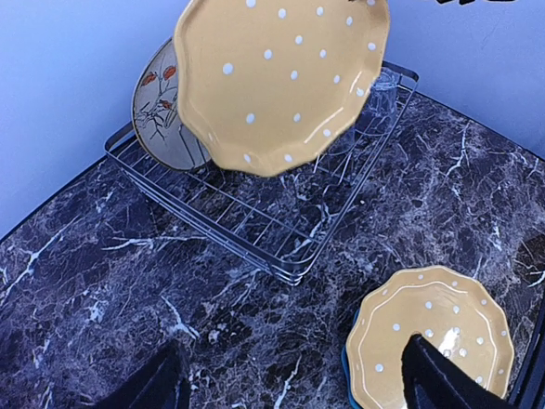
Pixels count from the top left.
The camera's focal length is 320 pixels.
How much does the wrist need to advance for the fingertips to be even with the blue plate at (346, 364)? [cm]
~12.2 cm
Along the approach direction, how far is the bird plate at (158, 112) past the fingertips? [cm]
~33.2 cm
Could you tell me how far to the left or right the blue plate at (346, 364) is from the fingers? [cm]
5.4 cm to the right
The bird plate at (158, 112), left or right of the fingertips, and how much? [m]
0.177 m to the left
